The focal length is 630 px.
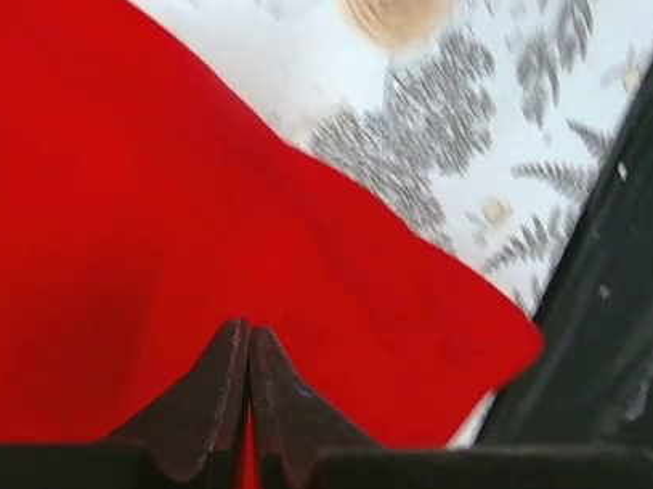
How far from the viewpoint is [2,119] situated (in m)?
0.18

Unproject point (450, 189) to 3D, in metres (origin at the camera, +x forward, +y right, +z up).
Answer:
(0.240, 0.045, 0.020)

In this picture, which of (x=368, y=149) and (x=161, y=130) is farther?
(x=368, y=149)

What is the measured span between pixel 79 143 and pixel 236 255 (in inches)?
2.55

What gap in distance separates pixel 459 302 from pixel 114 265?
0.13 meters

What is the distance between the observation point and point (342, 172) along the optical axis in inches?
8.78

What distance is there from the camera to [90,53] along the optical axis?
0.18 meters

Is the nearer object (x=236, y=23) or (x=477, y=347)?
(x=236, y=23)

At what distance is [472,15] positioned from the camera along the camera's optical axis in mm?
226

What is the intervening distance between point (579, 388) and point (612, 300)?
1.63 inches

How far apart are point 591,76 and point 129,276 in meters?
0.19

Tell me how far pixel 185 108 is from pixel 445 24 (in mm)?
94

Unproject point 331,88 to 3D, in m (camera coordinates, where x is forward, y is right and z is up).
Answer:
(0.214, 0.001, 0.052)

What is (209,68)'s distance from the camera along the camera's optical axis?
7.78 inches

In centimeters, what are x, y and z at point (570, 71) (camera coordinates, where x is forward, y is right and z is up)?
(24.5, 8.9, 6.4)

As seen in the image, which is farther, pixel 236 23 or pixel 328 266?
pixel 328 266

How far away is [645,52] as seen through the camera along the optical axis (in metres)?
0.25

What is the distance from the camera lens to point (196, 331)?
0.732 feet

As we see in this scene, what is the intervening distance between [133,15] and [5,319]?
0.11 metres

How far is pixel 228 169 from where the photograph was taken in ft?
0.69

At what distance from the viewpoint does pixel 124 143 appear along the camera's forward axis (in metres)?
0.20

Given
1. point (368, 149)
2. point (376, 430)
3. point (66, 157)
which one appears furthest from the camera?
point (376, 430)

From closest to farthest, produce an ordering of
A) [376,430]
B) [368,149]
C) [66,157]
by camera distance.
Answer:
[66,157] → [368,149] → [376,430]
